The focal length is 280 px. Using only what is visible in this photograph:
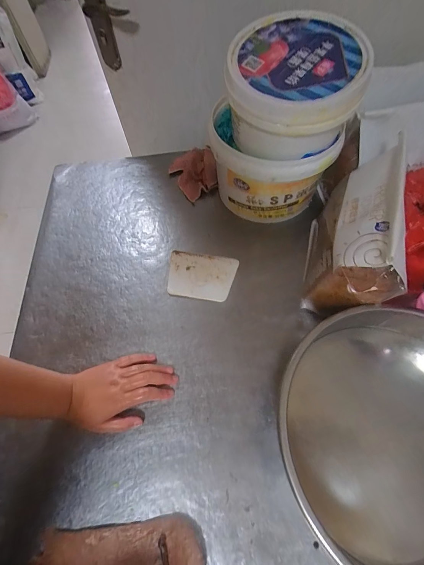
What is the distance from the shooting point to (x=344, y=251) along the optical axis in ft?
1.182

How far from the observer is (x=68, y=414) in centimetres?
39.1

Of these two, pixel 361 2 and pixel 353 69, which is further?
pixel 361 2

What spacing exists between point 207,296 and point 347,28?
0.452 meters

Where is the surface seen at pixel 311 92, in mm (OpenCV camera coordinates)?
(135, -258, 377)

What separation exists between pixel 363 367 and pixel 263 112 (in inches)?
16.10

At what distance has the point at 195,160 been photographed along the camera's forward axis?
0.616m

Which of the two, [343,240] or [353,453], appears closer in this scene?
[343,240]

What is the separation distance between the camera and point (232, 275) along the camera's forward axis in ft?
1.704

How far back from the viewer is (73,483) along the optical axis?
1.254ft

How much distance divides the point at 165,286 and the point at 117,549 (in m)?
0.368

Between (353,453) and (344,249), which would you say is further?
(353,453)

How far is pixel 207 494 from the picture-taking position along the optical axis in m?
0.372

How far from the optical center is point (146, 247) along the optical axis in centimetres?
56.4

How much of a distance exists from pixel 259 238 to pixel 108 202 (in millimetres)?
342

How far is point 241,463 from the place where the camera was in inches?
15.07

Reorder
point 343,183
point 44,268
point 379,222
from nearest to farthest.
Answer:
point 379,222 < point 343,183 < point 44,268

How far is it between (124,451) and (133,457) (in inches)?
0.66

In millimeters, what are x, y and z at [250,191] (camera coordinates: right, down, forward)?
(70, -164, 502)

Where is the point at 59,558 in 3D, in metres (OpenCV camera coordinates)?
(-0.189, 0.341, 0.343)

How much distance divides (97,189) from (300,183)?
444mm

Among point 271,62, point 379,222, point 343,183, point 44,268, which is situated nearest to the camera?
point 379,222

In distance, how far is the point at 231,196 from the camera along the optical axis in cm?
54.3
